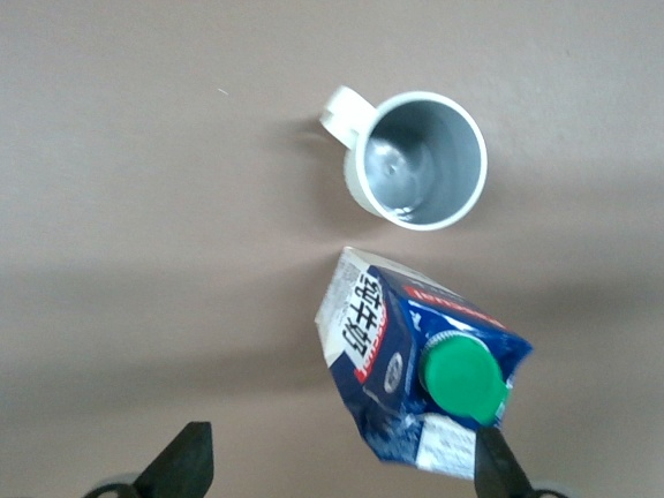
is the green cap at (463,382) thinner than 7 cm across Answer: Yep
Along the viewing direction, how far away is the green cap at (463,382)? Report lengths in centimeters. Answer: 19.0
